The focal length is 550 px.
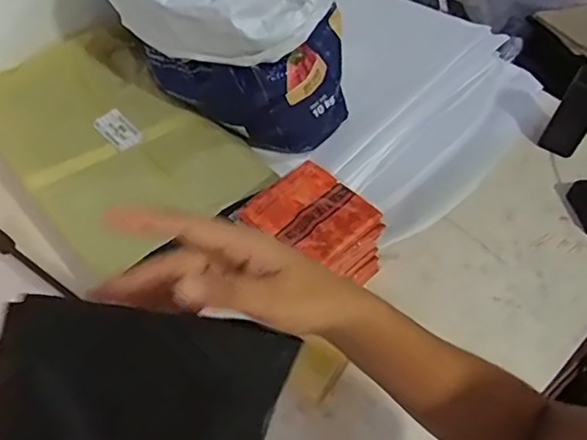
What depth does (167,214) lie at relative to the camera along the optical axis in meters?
0.29

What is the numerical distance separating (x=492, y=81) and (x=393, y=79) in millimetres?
231

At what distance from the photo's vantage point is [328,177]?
0.69 metres

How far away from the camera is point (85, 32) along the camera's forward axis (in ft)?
2.76

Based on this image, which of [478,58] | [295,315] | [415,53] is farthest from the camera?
[415,53]

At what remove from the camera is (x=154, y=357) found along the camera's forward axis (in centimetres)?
31.3

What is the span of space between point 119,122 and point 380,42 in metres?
0.60

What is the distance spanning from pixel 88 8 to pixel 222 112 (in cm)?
27.1

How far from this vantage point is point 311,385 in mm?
576

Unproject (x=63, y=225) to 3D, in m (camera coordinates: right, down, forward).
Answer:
(-0.285, 0.006, 0.691)

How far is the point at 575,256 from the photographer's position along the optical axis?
2.421ft

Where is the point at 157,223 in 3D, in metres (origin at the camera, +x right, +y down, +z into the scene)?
(-0.072, 0.002, 0.295)

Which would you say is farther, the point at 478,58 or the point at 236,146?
the point at 478,58

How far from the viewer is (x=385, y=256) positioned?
0.73 metres

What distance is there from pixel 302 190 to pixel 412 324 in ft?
1.06

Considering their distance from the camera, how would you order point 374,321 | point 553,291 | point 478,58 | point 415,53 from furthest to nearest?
point 415,53, point 478,58, point 553,291, point 374,321

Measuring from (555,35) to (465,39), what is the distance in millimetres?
459

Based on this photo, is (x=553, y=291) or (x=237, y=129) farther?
(x=237, y=129)

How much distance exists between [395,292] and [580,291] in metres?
0.24

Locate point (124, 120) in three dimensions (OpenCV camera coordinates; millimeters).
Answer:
(-237, -139, 779)

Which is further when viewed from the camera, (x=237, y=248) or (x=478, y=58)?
(x=478, y=58)

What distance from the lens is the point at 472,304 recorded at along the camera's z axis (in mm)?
710

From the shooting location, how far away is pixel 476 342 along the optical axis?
26.67 inches
